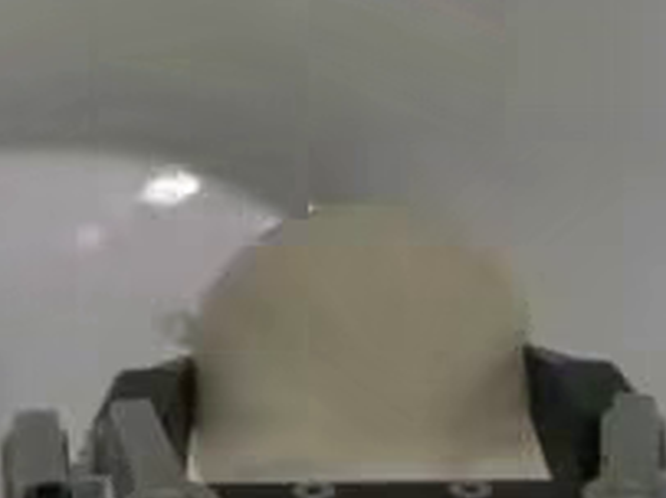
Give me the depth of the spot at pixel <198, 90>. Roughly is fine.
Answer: 43 cm
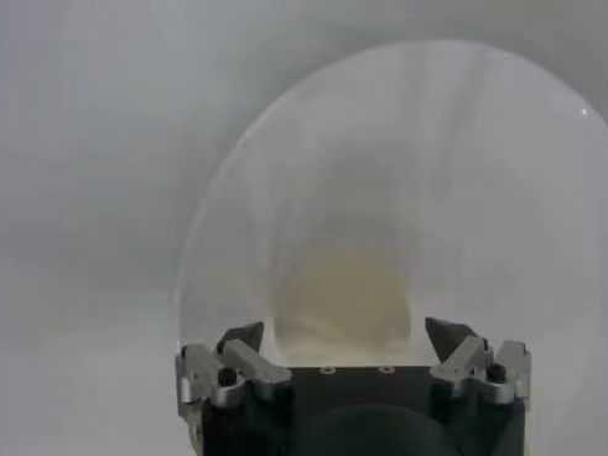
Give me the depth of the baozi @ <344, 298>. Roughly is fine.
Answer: 26 cm
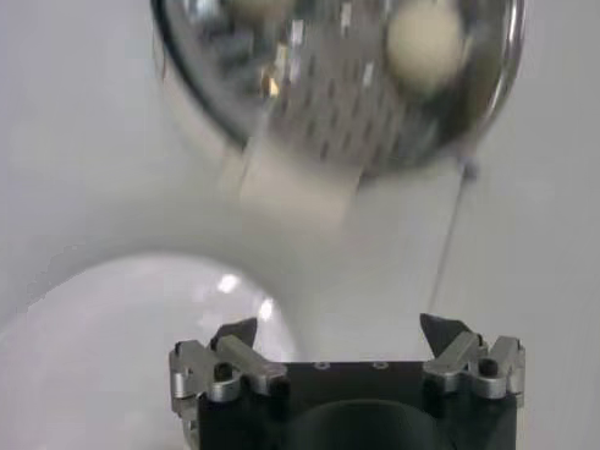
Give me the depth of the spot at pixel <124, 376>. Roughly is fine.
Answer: 42 cm
